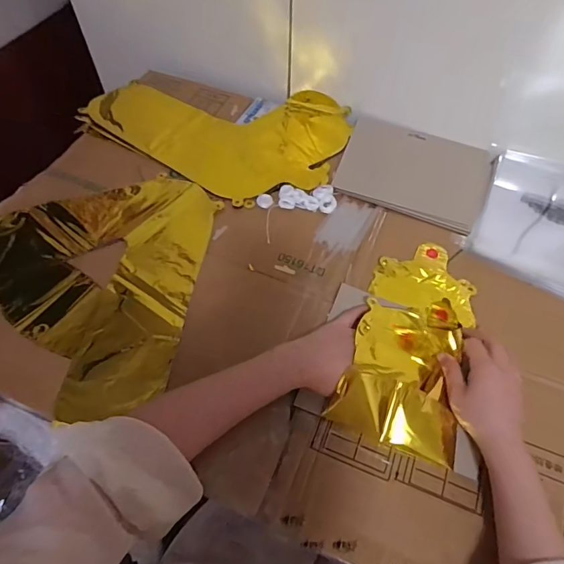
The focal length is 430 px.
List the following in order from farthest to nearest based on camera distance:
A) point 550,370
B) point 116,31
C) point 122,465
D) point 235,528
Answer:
point 116,31
point 235,528
point 550,370
point 122,465

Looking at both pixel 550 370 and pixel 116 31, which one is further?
pixel 116 31

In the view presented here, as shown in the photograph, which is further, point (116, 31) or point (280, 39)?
point (116, 31)

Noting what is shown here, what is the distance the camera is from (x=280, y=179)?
2.063ft

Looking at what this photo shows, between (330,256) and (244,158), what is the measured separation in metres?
0.214

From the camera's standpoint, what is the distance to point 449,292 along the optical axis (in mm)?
538

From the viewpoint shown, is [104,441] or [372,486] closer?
[104,441]

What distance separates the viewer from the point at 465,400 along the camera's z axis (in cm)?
43.5

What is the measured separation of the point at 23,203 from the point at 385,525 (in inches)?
23.49

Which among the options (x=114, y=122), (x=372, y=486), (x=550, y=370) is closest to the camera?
(x=372, y=486)

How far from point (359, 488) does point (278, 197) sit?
14.90 inches

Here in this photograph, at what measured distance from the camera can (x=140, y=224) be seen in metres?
0.588

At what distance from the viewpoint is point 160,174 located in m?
0.631

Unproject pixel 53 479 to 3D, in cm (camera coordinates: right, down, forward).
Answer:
(-18.4, 15.9, 34.9)

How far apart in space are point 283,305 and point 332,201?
176 mm

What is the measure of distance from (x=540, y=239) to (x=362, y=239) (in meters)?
0.366

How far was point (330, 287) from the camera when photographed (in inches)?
21.24

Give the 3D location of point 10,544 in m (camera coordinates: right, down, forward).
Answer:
(-0.179, 0.173, 0.286)

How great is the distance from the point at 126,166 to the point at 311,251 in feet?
1.005

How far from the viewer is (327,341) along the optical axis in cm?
46.8

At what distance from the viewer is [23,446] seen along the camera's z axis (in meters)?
0.840

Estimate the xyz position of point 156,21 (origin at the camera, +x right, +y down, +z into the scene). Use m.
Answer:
(-0.222, -0.462, 0.770)

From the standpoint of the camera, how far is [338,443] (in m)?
0.447
